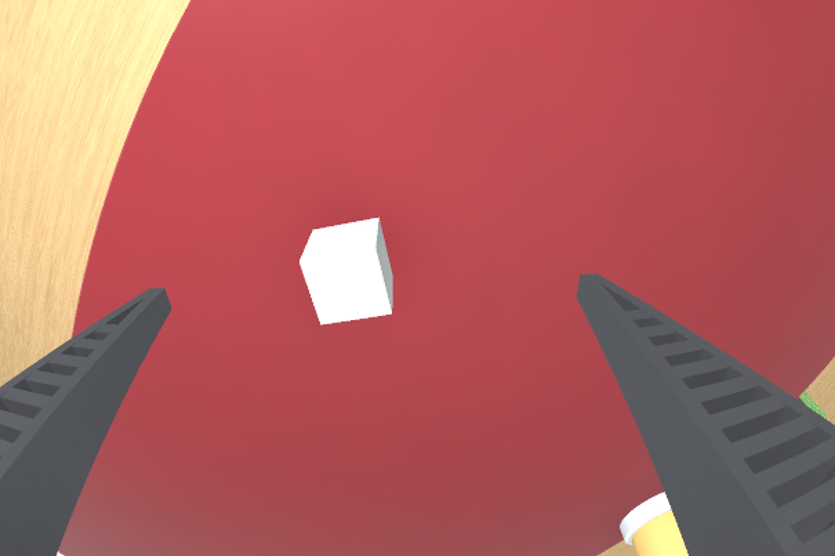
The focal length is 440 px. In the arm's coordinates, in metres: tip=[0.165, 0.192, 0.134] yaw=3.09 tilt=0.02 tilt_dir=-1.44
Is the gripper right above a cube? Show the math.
Cube: at (348, 272)
Going straight down, the gripper lands at: (381, 171)
Gap right in the image ≈ -0.014 m
Gap up in the image ≈ -0.034 m
Image right, in the arm's axes = (cos(yaw), sin(yaw)) = (cos(3.09), sin(3.09)) = (-0.999, 0.052)
Image up, in the arm's axes = (-sin(yaw), cos(yaw)) = (-0.052, -0.999)
Move = gap right × image right + gap up × image up = -0.014 × (-0.999, 0.052) + (-0.034) × (-0.052, -0.999) = (0.016, 0.033) m
Goal = tip + move = (0.165, 0.192) + (0.016, 0.033) = (0.181, 0.225) m
Distance to move = √(0.016² + 0.033²) = 0.037 m
Lined up (within 0.02 m)? 0.037 ≥ 0.02, so no
